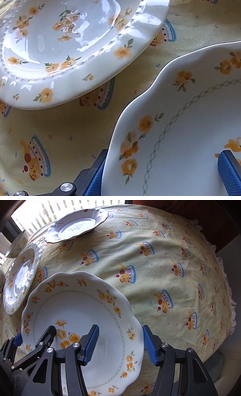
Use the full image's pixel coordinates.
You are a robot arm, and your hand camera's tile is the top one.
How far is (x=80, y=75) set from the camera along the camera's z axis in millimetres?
119

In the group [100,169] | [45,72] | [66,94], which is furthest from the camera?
[45,72]

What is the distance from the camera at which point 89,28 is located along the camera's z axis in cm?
16.8

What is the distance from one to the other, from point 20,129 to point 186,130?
152mm

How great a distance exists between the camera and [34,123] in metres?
0.153

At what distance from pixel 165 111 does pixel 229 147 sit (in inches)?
2.22

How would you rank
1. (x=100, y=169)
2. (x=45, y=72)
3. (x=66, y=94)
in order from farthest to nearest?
(x=45, y=72)
(x=66, y=94)
(x=100, y=169)

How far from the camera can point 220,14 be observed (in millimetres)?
153

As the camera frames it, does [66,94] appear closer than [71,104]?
Yes

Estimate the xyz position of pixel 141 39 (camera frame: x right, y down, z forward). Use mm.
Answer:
(13, -42, 120)

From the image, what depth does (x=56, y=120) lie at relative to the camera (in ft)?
0.489

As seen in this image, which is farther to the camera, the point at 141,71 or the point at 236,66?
the point at 141,71

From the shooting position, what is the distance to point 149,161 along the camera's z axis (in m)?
0.104

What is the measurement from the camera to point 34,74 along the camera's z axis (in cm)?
13.9

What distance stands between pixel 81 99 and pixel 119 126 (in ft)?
0.211

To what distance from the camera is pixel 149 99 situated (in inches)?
4.02

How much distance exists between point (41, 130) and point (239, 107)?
0.168 metres

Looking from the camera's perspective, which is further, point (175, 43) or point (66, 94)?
point (175, 43)

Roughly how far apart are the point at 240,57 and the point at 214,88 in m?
0.031

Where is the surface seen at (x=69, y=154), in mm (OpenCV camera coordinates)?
(-44, 44, 137)

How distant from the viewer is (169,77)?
10.3cm

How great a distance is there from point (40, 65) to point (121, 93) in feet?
0.279

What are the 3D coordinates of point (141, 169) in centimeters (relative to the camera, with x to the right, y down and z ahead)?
(1.1, 4.3, 10.2)
